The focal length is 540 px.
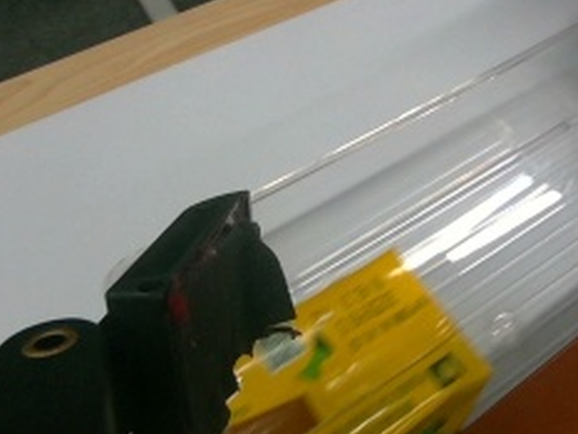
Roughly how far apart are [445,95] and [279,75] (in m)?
0.106

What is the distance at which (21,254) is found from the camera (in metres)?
0.300

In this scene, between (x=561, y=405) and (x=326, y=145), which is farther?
(x=326, y=145)

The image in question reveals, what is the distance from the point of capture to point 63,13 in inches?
59.82

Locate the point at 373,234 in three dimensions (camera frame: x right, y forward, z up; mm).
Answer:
(43, 272, -9)

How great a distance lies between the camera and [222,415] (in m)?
0.085

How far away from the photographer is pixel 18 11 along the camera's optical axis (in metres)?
1.552

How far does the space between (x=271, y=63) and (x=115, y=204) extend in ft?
0.433

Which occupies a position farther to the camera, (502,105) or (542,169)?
(502,105)

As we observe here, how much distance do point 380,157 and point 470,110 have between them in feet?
0.211

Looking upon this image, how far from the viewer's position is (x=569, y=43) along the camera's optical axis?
327 mm

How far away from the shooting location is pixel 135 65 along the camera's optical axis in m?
0.401

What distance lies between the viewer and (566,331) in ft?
0.746

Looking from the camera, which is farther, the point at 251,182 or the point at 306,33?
the point at 306,33

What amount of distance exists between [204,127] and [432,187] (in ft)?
0.460

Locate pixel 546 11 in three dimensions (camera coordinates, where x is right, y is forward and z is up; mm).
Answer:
(178, 348, 143)

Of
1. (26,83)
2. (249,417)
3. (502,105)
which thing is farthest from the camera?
(26,83)

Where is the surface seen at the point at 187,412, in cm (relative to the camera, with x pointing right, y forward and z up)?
(-1.3, 7.5, -2.6)

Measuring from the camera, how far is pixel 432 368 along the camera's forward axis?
0.392 ft

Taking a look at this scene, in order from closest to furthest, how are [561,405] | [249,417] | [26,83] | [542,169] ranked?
[249,417], [561,405], [542,169], [26,83]

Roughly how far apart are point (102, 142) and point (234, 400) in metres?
0.248

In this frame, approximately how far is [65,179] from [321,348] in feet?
0.797

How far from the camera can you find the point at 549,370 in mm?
164
